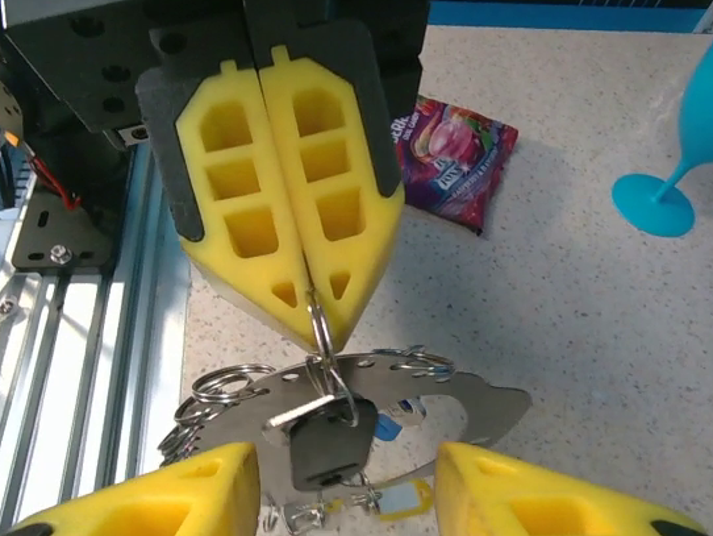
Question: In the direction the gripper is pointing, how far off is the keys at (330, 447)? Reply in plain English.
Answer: Along the gripper's pointing direction, the keys at (330, 447) lies ahead of the fingertips by 3.4 centimeters.

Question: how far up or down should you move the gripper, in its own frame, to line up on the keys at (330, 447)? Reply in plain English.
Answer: In the end effector's frame, the vertical correction needed to align with the keys at (330, 447) is 2.7 centimeters down.

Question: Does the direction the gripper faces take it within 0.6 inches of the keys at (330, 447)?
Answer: No.

